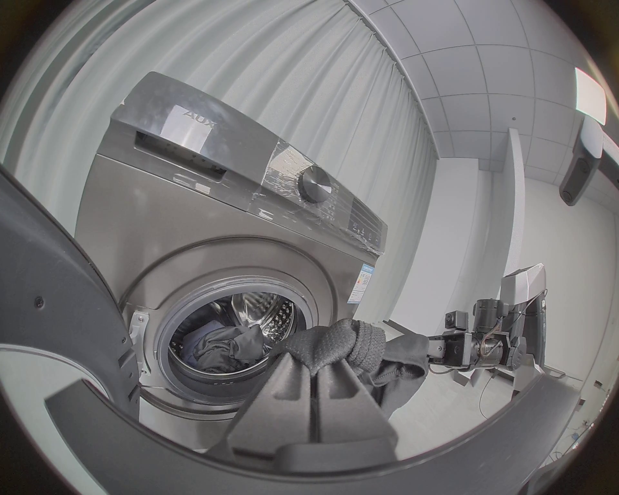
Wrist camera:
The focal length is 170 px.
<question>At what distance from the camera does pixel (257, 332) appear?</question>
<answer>0.46 meters</answer>
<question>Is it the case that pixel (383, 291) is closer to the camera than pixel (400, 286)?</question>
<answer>yes</answer>
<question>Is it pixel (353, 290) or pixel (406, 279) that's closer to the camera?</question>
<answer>pixel (353, 290)</answer>
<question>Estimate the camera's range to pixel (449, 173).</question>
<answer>2.07 meters</answer>
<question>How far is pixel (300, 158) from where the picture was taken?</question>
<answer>0.25 meters</answer>
